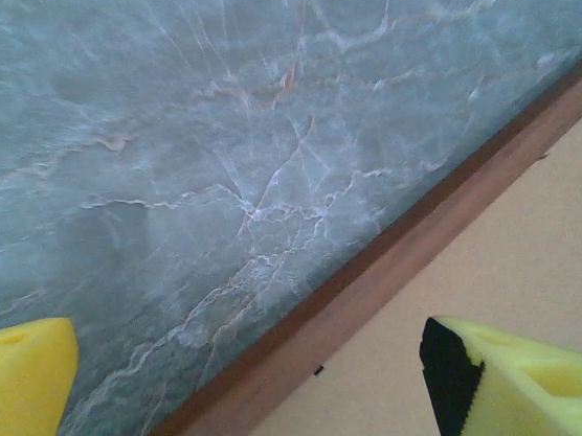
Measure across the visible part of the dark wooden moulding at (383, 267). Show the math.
Physical size ≈ 1.9 cm
Endpoints: (366, 247), (401, 287)
Size in the image = sqrt((401 - 366)^2 + (287 - 247)^2) = 53 px
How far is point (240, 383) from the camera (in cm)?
12.8
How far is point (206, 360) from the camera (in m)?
0.139
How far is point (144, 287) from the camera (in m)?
0.134
